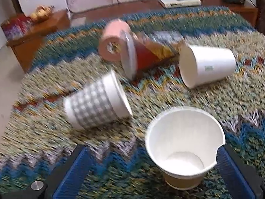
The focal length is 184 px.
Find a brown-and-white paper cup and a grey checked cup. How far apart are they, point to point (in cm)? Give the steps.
Brown-and-white paper cup: pixel (182, 154), depth ≈ 22.6 cm
Grey checked cup: pixel (97, 103), depth ≈ 23.1 cm
Difference across the image ≈ 12.8 cm
Depth difference = 23.1 - 22.6 = 0.5 cm
Distance = √(difference across the image² + depth difference²) = √(12.8² + 0.5²) = 12.8 cm
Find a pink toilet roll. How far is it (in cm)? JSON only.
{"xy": [114, 40], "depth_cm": 35.0}
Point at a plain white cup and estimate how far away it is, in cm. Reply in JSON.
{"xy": [206, 65], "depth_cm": 27.2}
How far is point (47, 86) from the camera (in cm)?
35.3
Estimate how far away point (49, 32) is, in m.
1.123
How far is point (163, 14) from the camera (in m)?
0.545
